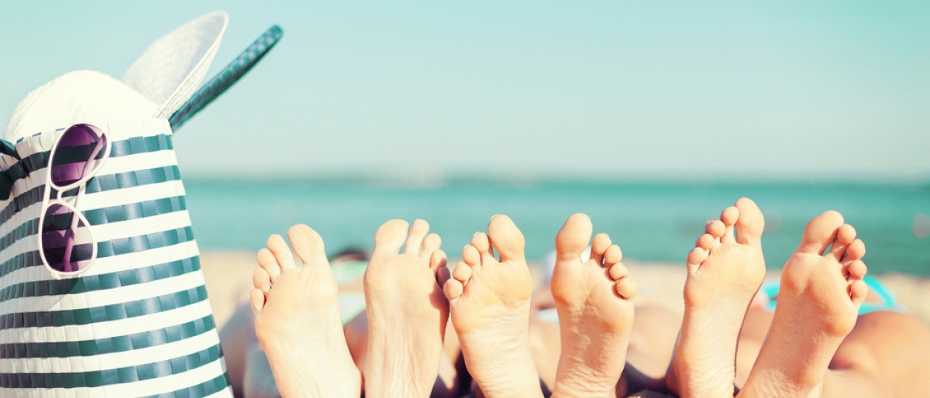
Prompt: What's the overall length of the purple sunglasses lens @ (x=65, y=240)?
Response: 6.1 cm

Prompt: How long is the sunglasses, measured along its longest visible side?
Response: 13.6 cm

